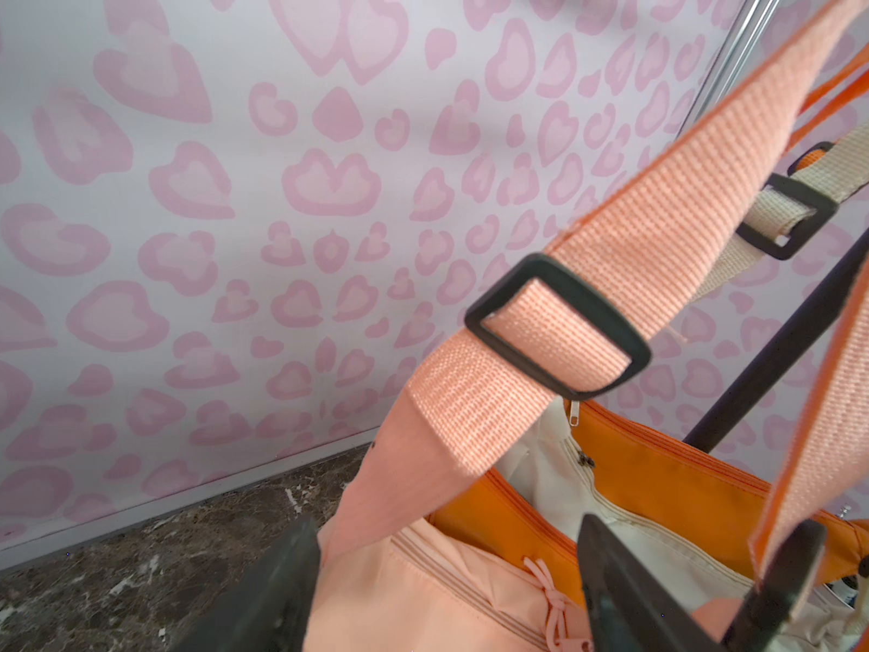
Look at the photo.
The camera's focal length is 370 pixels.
length of the black buckle near (539, 268) (centimeters) = 4.2
the black buckle near (539, 268) measured width (centimeters) = 2.9
farther of the cream strap near (865, 150) and the peach strap near (644, 248) = cream strap
